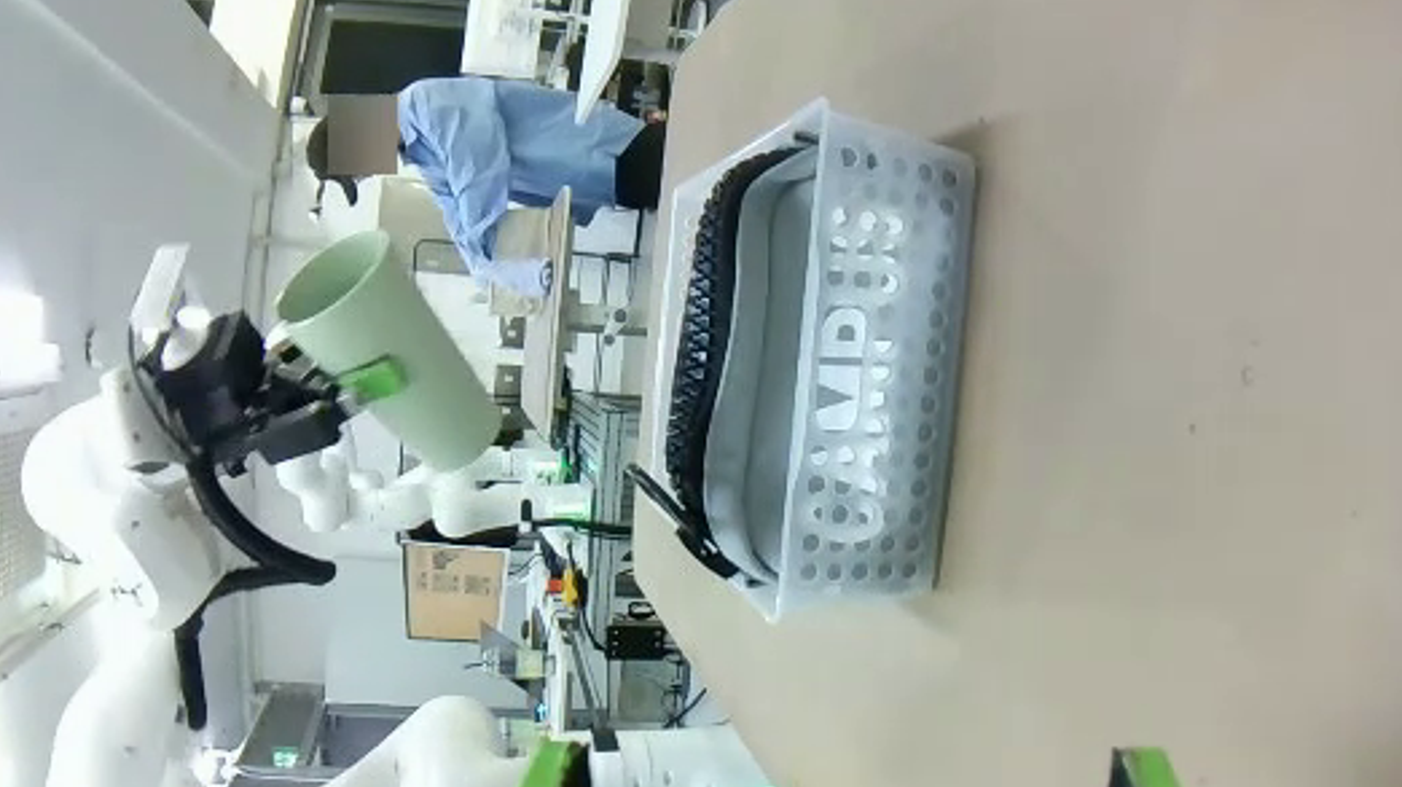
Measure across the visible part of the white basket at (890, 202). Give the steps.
Physical size ~ 20.0 cm
Edges: (781, 614), (830, 112)
Apparent size = sqrt((830 - 781)**2 + (614 - 112)**2) = 504 px
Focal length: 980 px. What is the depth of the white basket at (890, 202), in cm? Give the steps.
Depth = focal length * physical size / apparent size = 980 * 20.0 / 504 = 38.9 cm
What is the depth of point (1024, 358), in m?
0.386
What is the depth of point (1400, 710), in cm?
19.6
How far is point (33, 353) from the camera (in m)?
2.604
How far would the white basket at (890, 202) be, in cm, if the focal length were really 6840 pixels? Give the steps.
Depth = focal length * physical size / apparent size = 6840 * 20.0 / 504 = 271.4 cm
